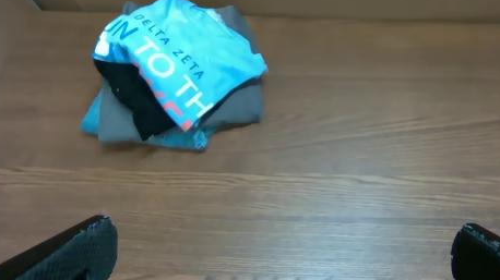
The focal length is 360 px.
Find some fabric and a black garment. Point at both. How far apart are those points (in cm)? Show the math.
Fabric: pixel (192, 57), depth ≈ 56.0 cm
Black garment: pixel (131, 92), depth ≈ 55.2 cm
Difference in the image plane ≈ 10.9 cm
Depth difference = 56.0 - 55.2 = 0.8 cm
Straight-line distance = sqrt(difference in the image plane^2 + depth difference^2) = sqrt(10.9^2 + 0.8^2) = 10.9 cm
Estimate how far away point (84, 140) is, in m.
0.63
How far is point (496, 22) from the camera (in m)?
0.81
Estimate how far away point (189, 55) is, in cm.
55.9
